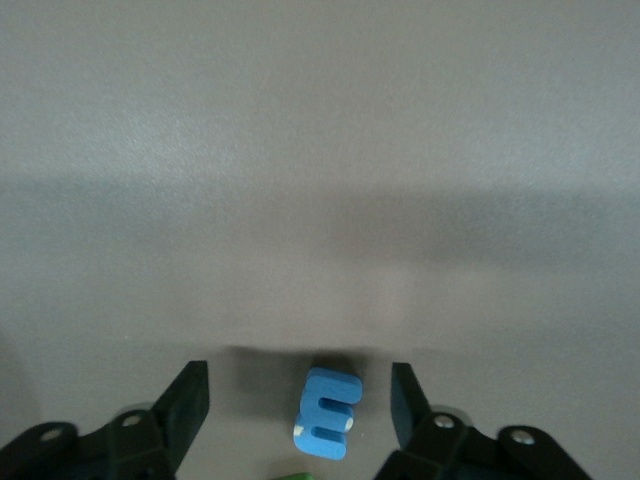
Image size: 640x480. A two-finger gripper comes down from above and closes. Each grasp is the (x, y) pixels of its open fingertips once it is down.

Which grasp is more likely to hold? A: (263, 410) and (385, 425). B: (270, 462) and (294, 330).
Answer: A

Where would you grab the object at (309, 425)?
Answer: [[274, 397], [377, 420]]

